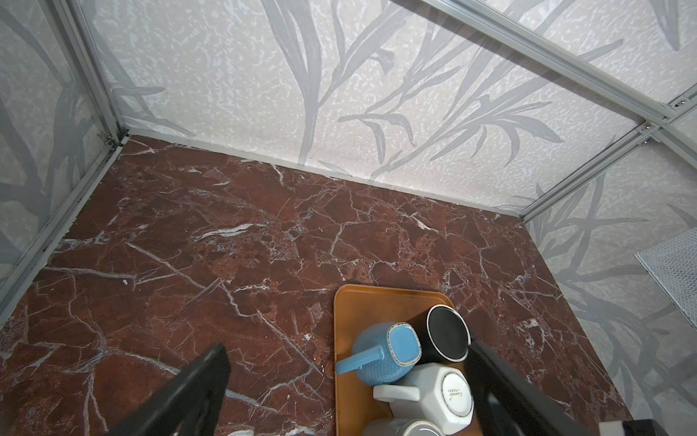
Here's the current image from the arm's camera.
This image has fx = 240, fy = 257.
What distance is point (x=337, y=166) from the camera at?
66.2 cm
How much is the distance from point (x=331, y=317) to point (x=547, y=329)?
55.3 cm
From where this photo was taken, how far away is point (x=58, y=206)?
41.5 cm
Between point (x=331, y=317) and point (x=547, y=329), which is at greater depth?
Point (x=547, y=329)
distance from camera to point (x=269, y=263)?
44.9 cm
